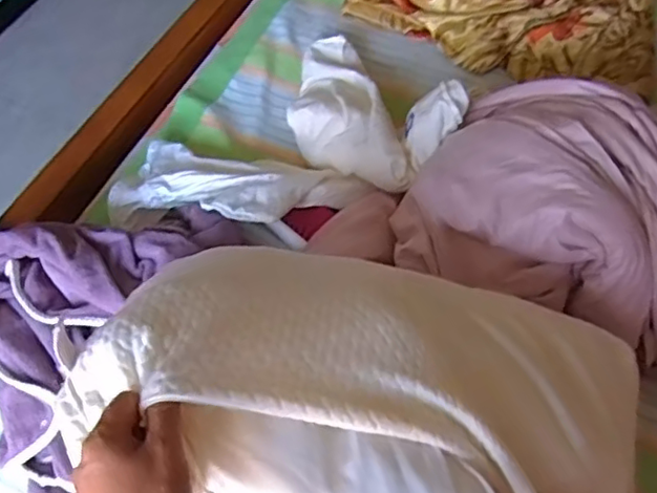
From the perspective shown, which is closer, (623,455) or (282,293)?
(282,293)

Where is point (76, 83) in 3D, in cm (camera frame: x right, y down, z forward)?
(-81.7, -52.8, 207.8)

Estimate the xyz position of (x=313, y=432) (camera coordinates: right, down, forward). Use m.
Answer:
(-0.010, 0.128, 0.436)

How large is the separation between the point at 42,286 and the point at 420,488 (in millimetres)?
546

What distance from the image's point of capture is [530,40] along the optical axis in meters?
1.060

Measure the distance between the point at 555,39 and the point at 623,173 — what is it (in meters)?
0.454

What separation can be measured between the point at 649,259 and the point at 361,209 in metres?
0.353

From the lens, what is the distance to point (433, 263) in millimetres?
712

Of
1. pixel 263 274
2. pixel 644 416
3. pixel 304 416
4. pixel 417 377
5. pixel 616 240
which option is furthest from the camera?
pixel 644 416

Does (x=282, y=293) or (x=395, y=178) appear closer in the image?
(x=282, y=293)

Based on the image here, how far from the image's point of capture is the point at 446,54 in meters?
1.072

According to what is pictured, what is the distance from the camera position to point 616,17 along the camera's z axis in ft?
3.583

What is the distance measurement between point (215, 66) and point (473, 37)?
1.410 feet

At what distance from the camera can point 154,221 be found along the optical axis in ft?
2.931

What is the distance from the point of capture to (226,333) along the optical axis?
46.0 cm

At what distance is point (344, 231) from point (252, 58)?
41.2 cm

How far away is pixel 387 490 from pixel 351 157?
50.9 centimetres

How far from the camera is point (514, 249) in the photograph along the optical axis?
0.662m

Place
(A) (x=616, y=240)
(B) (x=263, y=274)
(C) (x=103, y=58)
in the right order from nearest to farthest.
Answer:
(B) (x=263, y=274)
(A) (x=616, y=240)
(C) (x=103, y=58)

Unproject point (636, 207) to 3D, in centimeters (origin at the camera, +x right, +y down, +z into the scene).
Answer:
(32.9, -4.2, 68.3)

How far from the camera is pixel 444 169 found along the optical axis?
699 millimetres

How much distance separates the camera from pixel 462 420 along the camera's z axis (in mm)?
478

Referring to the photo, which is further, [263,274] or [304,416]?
[263,274]
